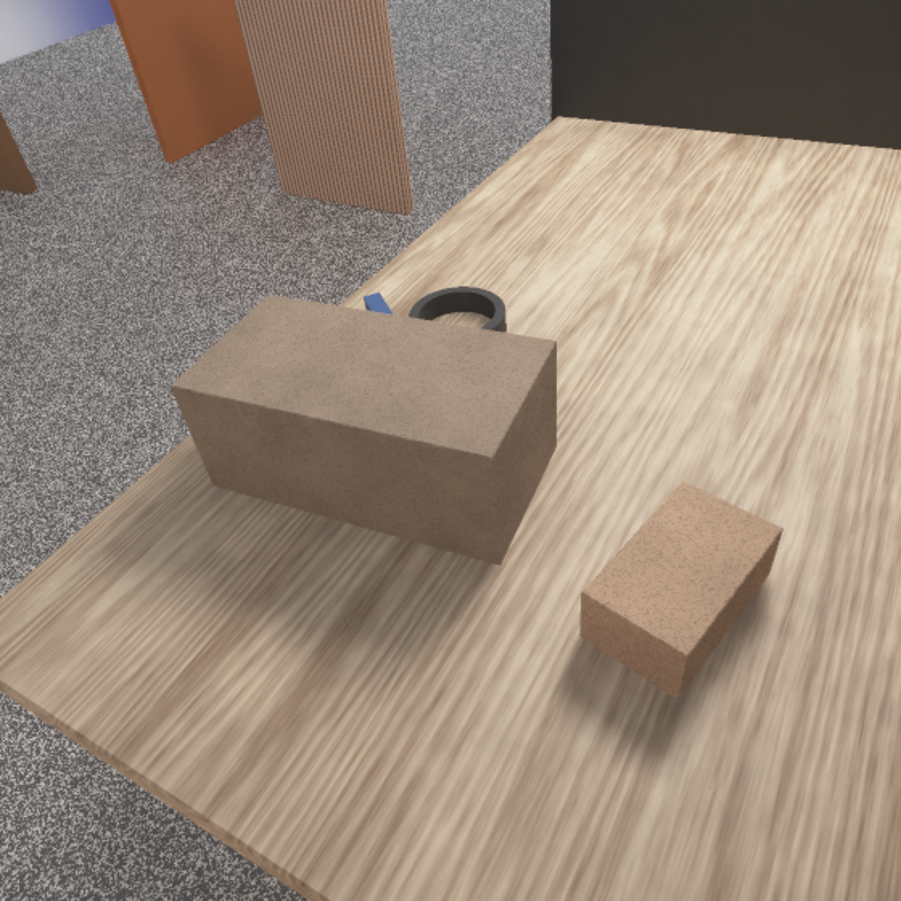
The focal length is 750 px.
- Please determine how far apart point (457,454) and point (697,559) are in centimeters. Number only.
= 16.2
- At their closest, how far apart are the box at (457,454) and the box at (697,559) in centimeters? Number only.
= 7.7
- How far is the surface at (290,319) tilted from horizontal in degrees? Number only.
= 0
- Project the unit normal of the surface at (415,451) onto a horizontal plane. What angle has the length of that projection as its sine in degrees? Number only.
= 90
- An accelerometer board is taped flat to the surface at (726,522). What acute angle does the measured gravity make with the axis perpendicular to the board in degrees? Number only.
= 0
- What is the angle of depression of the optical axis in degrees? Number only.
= 42
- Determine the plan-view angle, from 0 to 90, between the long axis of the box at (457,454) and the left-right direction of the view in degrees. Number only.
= 23
